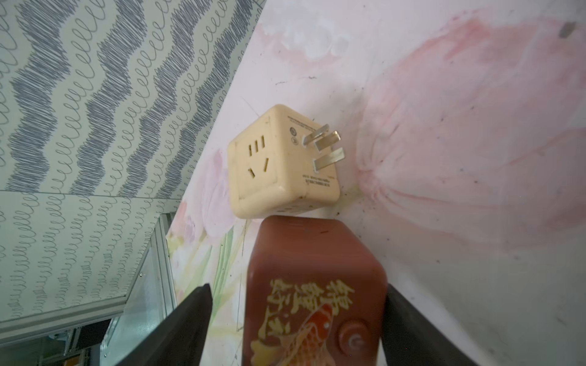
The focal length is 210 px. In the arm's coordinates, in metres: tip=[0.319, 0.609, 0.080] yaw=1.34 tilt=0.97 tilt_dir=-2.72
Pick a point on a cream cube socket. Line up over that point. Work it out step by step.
Cream cube socket: pixel (282, 164)
Spot straight below the gripper: (291, 296)
Offset right in the picture ≈ -0.005 m
Offset up in the picture ≈ 0.060 m
Picture right, in the arm's axes = (cos(yaw), sin(yaw)) = (cos(1.34), sin(1.34)) = (0.229, 0.973)
Picture up, in the arm's axes = (-sin(yaw), cos(yaw)) = (-0.973, 0.229)
Move = offset right * picture right + offset up * picture up = -0.005 * (0.229, 0.973) + 0.060 * (-0.973, 0.229) = (-0.060, 0.009) m
New position = tip + move = (0.319, 0.609) + (-0.060, 0.009) = (0.259, 0.618) m
Length of the move = sqrt((-0.060)^2 + 0.009^2) = 0.061 m
Lined up to begin with (within 0.02 m)? 0.061 >= 0.02, so no
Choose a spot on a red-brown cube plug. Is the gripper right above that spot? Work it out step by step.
Red-brown cube plug: pixel (317, 285)
Spot straight below the gripper: (291, 296)
Offset right in the picture ≈ 0.022 m
Offset up in the picture ≈ 0.009 m
Picture right, in the arm's axes = (cos(yaw), sin(yaw)) = (cos(1.34), sin(1.34)) = (0.229, 0.973)
Picture up, in the arm's axes = (-sin(yaw), cos(yaw)) = (-0.973, 0.229)
Move = offset right * picture right + offset up * picture up = 0.022 * (0.229, 0.973) + 0.009 * (-0.973, 0.229) = (-0.004, 0.023) m
New position = tip + move = (0.319, 0.609) + (-0.004, 0.023) = (0.315, 0.632) m
Length of the move = sqrt((-0.004)^2 + 0.023^2) = 0.023 m
Lined up (within 0.02 m)? 0.023 >= 0.02, so no
